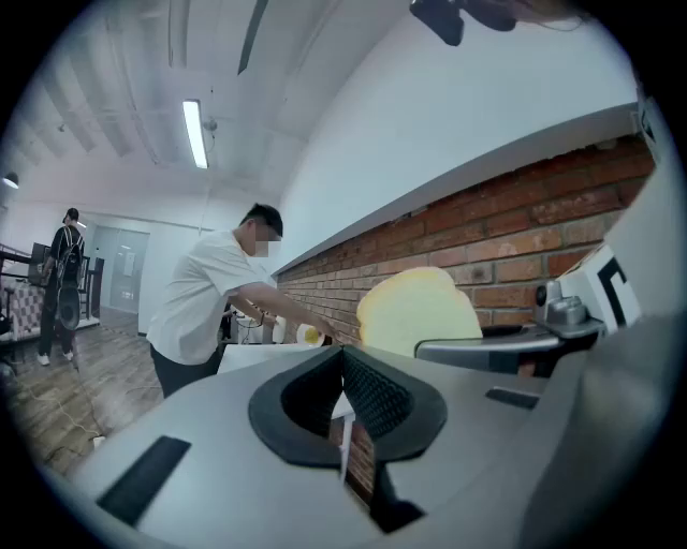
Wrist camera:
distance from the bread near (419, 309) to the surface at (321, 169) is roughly 126.9 cm
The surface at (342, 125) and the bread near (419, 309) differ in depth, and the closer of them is the bread near (419, 309).
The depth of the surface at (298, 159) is 211.9 cm.
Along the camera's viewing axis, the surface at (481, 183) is 34.2 cm out.
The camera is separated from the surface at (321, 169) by 108.9 cm.
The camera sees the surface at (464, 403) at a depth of 4.5 cm.
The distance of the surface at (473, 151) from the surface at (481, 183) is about 14.6 cm.
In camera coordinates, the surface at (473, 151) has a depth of 24.4 cm.
